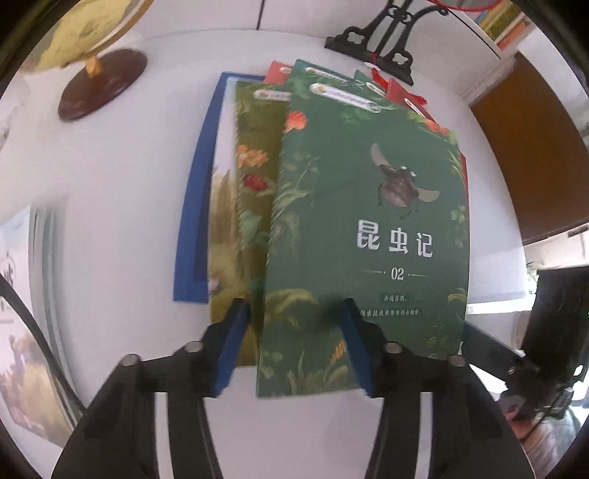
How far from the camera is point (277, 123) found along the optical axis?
0.494ft

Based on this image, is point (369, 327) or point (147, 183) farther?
point (147, 183)

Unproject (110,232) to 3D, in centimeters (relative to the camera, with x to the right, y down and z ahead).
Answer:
(-13.7, -1.0, 13.0)

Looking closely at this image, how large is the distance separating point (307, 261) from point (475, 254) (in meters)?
0.230

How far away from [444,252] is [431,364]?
11.6 centimetres

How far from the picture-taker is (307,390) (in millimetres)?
117

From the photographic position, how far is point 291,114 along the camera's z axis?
0.431 feet

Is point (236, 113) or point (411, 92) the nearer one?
point (236, 113)

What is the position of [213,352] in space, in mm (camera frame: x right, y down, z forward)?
(-29, 39, 73)

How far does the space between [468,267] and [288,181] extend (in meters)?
0.165

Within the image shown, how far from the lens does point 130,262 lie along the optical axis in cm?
13.0

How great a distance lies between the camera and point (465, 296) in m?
0.146

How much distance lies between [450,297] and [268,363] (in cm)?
14.4

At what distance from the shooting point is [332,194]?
131 millimetres

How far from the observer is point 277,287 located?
0.119 m

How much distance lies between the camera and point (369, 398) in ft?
0.473

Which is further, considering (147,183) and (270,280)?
(147,183)
